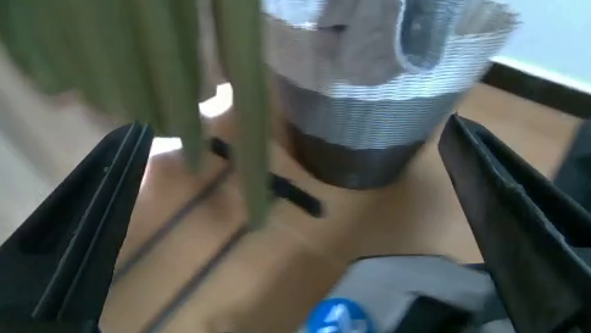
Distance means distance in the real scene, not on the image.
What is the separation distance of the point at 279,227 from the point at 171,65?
22.86 inches

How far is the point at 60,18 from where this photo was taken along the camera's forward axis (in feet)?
1.60

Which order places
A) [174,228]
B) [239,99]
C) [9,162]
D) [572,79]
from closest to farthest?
[239,99] < [9,162] < [174,228] < [572,79]

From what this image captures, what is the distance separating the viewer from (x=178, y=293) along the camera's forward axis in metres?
0.88

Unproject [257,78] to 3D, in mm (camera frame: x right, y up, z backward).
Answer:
(-48, 108, -483)

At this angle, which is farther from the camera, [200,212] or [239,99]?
[200,212]

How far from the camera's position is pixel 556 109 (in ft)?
4.03

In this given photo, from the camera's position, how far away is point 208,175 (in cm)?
107.4

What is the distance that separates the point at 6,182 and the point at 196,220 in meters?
0.42

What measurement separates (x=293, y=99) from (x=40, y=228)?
784 millimetres

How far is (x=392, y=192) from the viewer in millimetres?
1048

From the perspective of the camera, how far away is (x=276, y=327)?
839 millimetres

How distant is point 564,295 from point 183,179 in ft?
3.38

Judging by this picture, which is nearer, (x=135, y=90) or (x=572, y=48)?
(x=135, y=90)

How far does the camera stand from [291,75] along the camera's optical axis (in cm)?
80.0

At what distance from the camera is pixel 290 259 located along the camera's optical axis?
92.9cm

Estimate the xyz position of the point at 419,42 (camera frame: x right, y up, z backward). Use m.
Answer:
(0.121, 0.122, -0.394)

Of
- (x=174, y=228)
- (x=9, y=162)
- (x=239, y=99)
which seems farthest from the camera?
(x=174, y=228)

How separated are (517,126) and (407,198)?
16.65 inches

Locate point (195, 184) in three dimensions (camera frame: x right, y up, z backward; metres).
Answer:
(-0.271, -0.049, -1.053)

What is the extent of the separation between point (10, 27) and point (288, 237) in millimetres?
691

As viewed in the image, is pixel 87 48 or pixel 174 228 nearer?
pixel 87 48

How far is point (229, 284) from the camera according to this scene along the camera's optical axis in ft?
2.93
